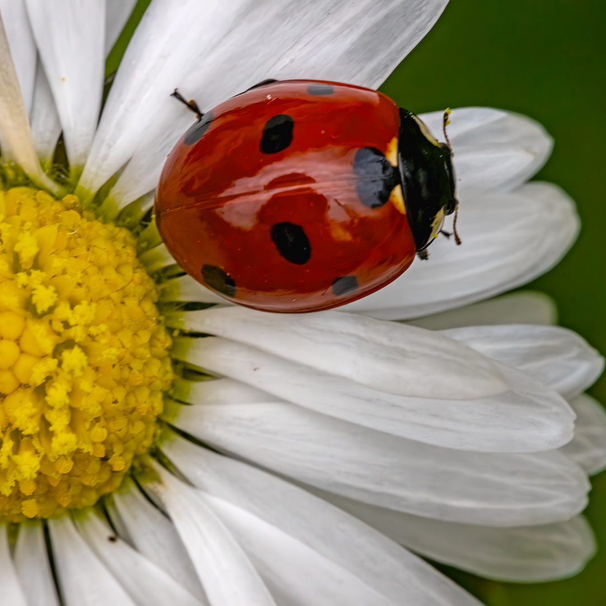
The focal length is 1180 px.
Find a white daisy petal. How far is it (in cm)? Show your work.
Pixel: (393, 466)
Edge pixels: (172, 422), (581, 505)
Apparent span = sqrt((581 - 172)^2 + (505 - 422)^2) = 417 px
Real span ≈ 1.0 cm
Depth = focal length * real span / apparent span = 1180 * 1.0 / 417 = 2.8 cm
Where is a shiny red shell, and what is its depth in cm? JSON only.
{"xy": [285, 198], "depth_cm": 2.7}
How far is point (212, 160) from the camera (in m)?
0.027
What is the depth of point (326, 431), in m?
0.029
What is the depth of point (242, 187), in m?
0.027
